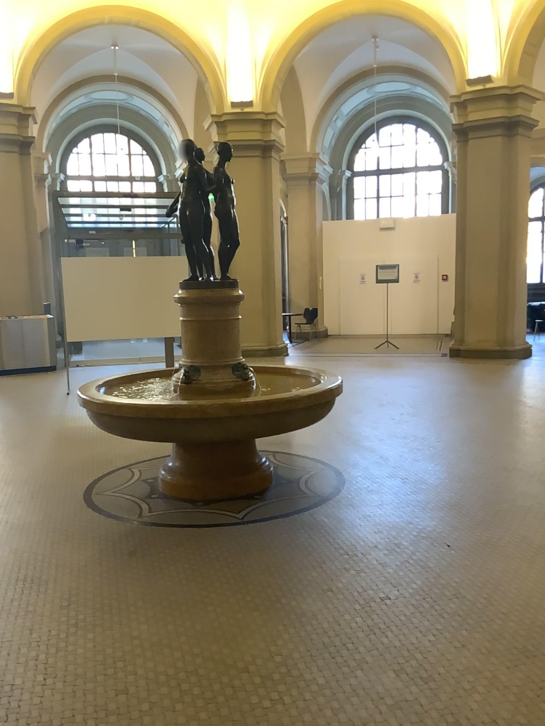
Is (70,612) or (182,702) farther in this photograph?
(70,612)

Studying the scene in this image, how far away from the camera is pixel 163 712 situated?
245 centimetres

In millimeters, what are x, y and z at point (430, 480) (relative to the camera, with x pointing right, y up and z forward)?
(1154, -858, 4979)

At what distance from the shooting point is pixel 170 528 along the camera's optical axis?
13.9 ft

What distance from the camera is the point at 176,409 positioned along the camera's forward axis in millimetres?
4424

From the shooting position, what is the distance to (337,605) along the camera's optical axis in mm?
3208

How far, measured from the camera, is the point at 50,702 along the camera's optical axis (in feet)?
8.28

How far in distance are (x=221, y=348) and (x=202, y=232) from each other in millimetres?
844

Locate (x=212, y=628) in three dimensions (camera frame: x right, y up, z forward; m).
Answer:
(-0.27, -1.18, 3.02)

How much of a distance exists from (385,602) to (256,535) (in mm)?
1107

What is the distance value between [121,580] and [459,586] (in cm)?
171

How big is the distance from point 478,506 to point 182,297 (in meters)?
2.49

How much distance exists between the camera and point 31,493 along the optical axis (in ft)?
16.3

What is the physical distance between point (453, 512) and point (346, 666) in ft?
6.18

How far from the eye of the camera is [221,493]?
478cm

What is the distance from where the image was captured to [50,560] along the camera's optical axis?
12.4 ft

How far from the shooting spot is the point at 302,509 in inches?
179

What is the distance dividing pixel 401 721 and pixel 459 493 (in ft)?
8.21

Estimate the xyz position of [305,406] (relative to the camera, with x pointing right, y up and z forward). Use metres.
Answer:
(0.22, -0.30, 4.64)
